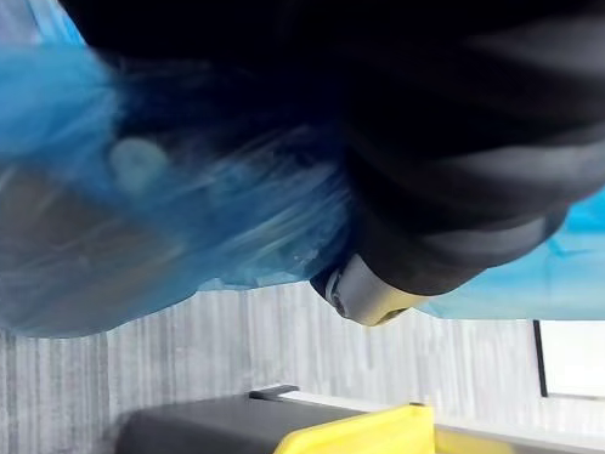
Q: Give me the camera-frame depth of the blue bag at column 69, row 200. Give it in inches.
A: Approx. 3.4in.
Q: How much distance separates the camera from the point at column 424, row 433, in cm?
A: Approx. 44.2cm.
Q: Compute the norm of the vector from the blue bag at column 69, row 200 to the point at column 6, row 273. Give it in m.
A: Approx. 0.039m.
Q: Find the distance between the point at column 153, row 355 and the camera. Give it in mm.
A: Approx. 650mm.
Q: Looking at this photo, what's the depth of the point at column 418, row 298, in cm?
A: Approx. 10.1cm.
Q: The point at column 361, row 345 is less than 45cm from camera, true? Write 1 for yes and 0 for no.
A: 0
